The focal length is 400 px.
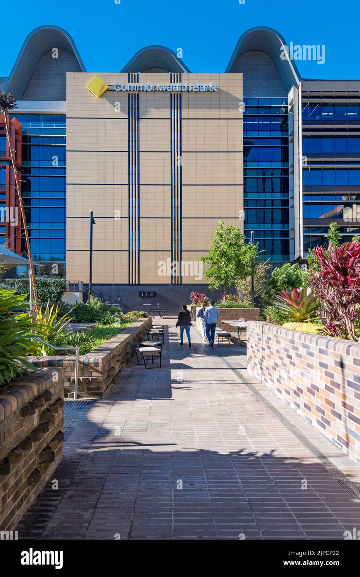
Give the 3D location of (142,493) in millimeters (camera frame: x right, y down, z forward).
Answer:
(-350, 1900, 3736)

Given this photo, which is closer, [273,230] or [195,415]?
[195,415]

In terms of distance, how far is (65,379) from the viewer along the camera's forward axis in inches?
287

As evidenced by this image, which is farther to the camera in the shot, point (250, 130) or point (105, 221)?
point (250, 130)

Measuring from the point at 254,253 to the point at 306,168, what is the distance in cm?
2801

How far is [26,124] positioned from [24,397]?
55.8 m

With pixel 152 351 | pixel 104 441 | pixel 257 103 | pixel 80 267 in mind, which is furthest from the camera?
pixel 257 103

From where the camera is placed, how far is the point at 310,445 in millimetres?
4918

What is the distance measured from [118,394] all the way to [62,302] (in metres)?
14.2

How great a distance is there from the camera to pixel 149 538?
9.70ft

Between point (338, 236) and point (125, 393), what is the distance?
17710 mm

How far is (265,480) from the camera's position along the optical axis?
3.99 metres

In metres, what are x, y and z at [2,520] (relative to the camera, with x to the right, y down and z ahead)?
(-1.25, 1.63, 2.84)

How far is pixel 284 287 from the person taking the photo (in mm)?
35344

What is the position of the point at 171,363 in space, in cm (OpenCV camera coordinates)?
(-25, 217, 1167)

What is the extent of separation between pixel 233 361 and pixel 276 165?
47019mm

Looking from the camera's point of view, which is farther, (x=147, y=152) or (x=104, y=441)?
(x=147, y=152)

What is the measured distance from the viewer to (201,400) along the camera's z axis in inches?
284

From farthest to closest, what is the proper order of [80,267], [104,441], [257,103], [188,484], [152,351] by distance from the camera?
[257,103] → [80,267] → [152,351] → [104,441] → [188,484]

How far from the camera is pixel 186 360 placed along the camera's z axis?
1233cm

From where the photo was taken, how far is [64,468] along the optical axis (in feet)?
14.1

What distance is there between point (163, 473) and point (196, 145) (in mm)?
43330

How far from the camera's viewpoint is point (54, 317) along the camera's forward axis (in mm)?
8539
